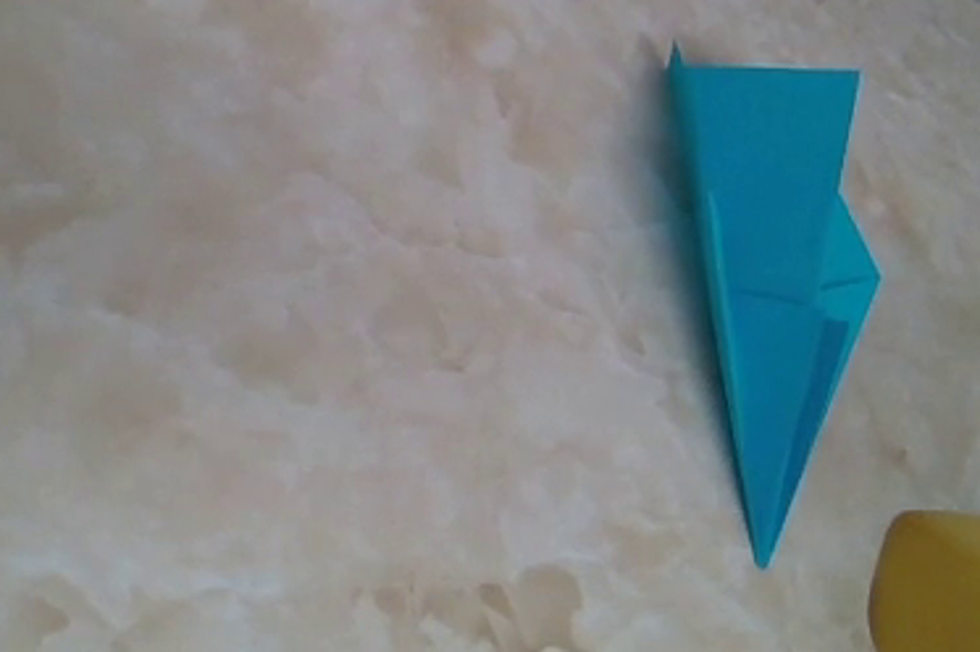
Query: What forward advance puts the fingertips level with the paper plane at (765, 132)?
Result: Looks like 30.9 centimeters.
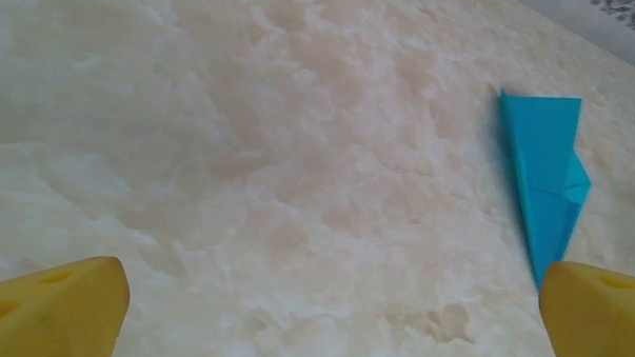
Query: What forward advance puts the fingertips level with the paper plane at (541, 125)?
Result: Looks like 29.0 centimeters.
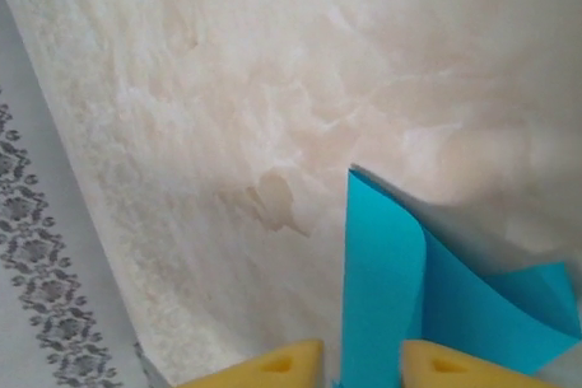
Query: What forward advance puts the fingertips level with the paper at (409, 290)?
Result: Looks like 4.6 centimeters.
